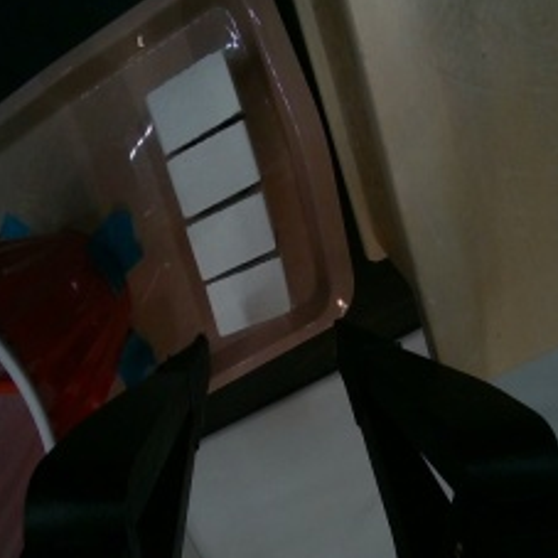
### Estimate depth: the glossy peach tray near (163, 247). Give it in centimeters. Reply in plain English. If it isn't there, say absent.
It's roughly 21.0 cm from the lens.

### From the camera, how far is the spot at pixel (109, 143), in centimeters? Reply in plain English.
The spot at pixel (109, 143) sits about 19.7 cm away.

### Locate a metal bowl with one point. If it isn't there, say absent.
absent

